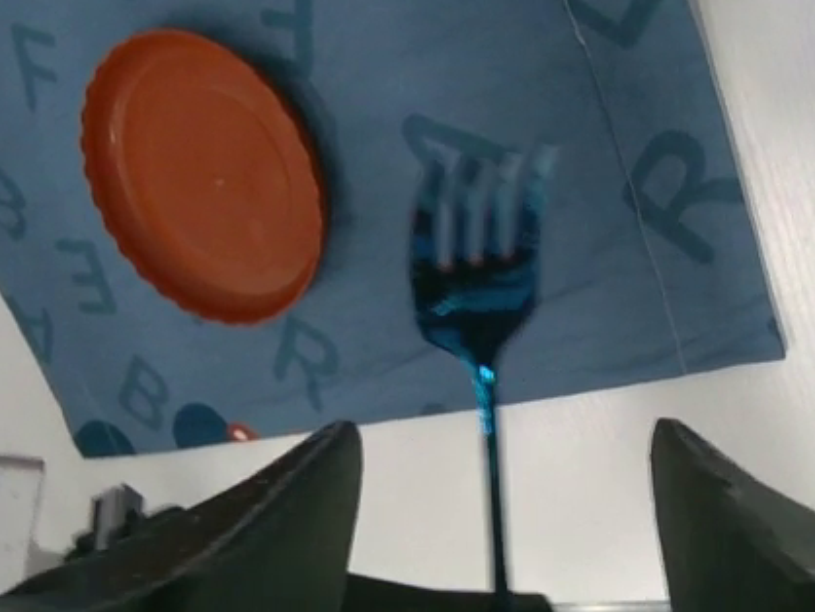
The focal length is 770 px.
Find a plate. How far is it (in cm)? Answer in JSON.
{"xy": [201, 176], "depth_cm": 46.1}
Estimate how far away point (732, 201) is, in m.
0.340
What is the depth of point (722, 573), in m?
0.095
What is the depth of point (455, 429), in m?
0.465
